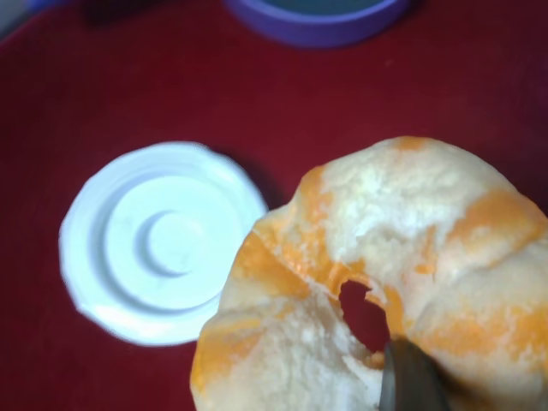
Input: From the camera, how far is the spot at <294, 38>? [m] Reply in plain English.
Output: The camera is separated from the spot at <294, 38> by 0.319 m.
Input: The spot at <236, 35> is how far from the camera? [m] Reply in plain English.
Output: The depth of the spot at <236, 35> is 0.327 m.
Input: If you measured from the camera, would the spot at <108, 303> or the spot at <145, 81> be closer? Reply in plain English.
Output: Depth-wise, of the spot at <108, 303> and the spot at <145, 81>, the nearer is the spot at <108, 303>.
Input: what depth is the spot at <485, 143> at
[m] Reply in plain English.
Output: The distance from the camera to the spot at <485, 143> is 0.321 m.
Input: how far is it the spot at <485, 143> to the spot at <108, 303>
[m] Reply in plain English.
Output: Going straight from the spot at <485, 143> to the spot at <108, 303> covers 0.237 m.
Input: Kindly provide the distance between the spot at <145, 81> and the spot at <149, 74>. [m] Reply in plain English.
Output: The vector from the spot at <145, 81> to the spot at <149, 74> has a length of 0.005 m.
Input: Estimate how far from the lens the spot at <227, 151> is. [m] Reply in plain English.
Output: The spot at <227, 151> lies at roughly 0.317 m from the camera.
Input: Say the depth of the spot at <149, 74>. [m] Reply in plain English.
Output: The spot at <149, 74> lies at roughly 0.323 m from the camera.
